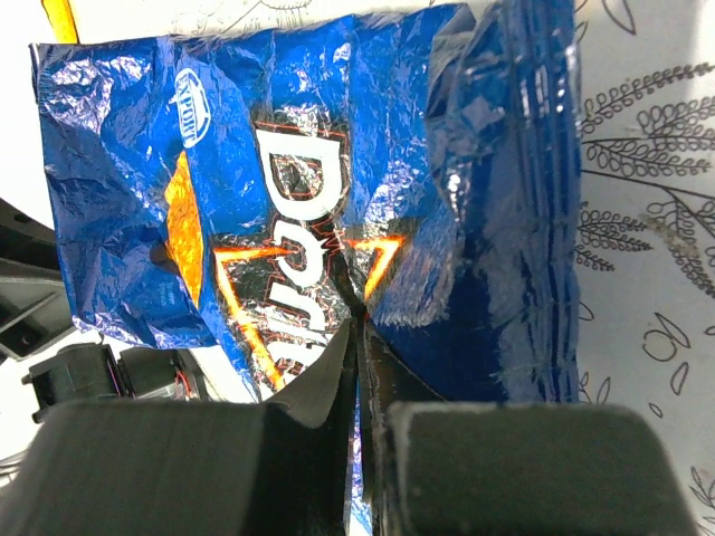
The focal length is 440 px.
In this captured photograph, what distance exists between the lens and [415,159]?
0.102 m

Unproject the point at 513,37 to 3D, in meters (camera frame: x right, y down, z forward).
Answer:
(0.027, -0.042, 0.078)

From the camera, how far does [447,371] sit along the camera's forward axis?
0.107 m

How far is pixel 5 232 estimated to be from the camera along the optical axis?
0.259 m

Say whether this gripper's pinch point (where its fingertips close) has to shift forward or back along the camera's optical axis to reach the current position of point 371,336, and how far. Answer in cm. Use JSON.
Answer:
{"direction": "back", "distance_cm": 2.9}

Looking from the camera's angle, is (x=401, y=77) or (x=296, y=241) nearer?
(x=401, y=77)

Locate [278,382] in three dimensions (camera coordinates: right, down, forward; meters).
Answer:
(-0.035, 0.047, 0.187)

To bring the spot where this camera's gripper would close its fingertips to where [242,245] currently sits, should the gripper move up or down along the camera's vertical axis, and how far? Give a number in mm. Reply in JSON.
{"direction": "up", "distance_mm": 29}

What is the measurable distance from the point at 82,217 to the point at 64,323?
7.3 cm

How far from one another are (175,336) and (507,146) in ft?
0.697

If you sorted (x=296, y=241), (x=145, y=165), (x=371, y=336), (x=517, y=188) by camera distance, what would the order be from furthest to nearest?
(x=145, y=165)
(x=296, y=241)
(x=371, y=336)
(x=517, y=188)

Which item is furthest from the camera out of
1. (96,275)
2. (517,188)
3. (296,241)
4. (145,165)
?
(96,275)

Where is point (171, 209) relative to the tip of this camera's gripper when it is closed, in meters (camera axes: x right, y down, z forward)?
(-0.094, -0.050, 0.068)

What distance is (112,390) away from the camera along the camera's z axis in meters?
0.501

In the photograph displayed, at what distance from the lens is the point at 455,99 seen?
0.275 feet

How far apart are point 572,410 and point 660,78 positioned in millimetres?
64

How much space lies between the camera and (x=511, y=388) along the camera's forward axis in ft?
0.331

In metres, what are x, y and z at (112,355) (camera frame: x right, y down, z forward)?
(-0.301, 0.100, 0.523)

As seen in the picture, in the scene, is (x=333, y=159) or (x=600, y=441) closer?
(x=600, y=441)

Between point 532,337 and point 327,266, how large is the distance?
2.74 inches

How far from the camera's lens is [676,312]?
77 mm

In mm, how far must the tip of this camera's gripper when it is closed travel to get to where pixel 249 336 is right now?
59

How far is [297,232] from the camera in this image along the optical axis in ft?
0.476

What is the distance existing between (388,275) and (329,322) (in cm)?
4.0

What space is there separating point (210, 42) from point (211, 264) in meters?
0.083

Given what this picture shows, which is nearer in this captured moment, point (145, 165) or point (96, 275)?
point (145, 165)

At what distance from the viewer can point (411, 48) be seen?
96mm
